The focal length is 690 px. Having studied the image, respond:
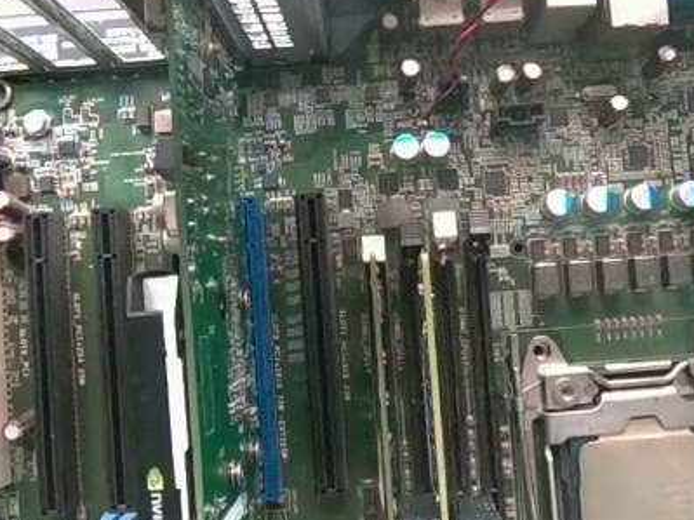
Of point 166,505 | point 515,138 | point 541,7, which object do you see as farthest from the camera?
point 515,138

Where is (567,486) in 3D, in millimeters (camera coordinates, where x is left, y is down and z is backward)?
(-67, 69, -204)

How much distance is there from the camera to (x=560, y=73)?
214 millimetres

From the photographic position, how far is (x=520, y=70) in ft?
0.684

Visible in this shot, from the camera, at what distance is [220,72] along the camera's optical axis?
0.185 meters

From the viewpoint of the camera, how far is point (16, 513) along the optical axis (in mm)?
217

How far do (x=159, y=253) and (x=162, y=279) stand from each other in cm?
6.7

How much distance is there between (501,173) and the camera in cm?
21.3

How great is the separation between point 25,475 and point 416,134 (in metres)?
0.160

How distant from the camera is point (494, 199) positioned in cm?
21.4

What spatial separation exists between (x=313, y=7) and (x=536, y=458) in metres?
0.146

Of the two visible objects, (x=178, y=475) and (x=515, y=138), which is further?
(x=515, y=138)

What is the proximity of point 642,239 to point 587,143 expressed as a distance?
0.115ft

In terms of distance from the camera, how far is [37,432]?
210 millimetres

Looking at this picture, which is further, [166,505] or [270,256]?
[270,256]

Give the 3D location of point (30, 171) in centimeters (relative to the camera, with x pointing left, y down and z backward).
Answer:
(9.8, -2.8, -22.3)

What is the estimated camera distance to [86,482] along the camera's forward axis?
216 mm

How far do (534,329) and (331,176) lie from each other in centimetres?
7.9

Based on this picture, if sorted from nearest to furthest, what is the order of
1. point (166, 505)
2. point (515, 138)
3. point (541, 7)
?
point (166, 505) → point (541, 7) → point (515, 138)

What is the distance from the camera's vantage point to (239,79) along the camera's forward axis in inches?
8.68

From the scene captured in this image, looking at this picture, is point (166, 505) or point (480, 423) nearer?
point (166, 505)

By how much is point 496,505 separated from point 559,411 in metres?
0.034

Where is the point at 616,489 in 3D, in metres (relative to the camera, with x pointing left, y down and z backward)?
(-0.081, 0.069, -0.200)
